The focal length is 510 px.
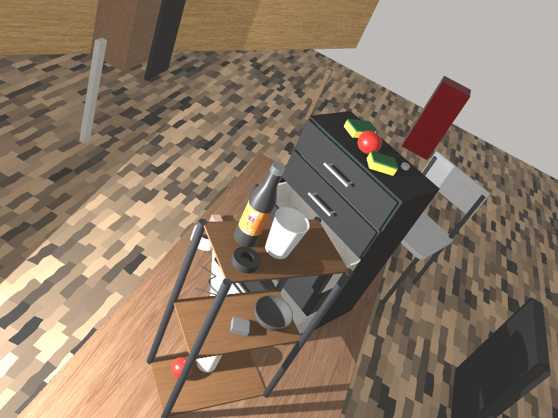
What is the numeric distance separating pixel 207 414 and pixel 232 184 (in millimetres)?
1166

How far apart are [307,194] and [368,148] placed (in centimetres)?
28.9

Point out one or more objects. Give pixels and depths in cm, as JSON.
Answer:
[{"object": "cup", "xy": [282, 237], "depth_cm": 119.4}, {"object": "sponge", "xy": [358, 127], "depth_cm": 176.5}]

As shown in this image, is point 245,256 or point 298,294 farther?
point 298,294

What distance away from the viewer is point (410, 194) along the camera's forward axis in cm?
162.1

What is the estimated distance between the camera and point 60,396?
1444mm

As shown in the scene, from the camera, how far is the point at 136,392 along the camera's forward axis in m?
1.53

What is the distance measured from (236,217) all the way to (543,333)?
156.9 centimetres

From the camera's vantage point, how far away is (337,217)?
1.75 m

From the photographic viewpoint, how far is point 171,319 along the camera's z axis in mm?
1767

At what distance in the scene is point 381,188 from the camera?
1.60 metres

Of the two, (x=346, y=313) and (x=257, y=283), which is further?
(x=346, y=313)

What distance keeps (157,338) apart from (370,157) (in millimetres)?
868

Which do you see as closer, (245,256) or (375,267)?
(245,256)

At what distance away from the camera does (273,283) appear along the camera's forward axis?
2046 millimetres

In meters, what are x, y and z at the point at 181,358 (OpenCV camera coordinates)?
(-0.303, 0.466, 1.599)

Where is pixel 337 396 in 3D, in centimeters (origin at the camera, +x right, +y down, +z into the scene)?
(20.2, 65.2, 178.1)

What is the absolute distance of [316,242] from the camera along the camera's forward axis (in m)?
1.35
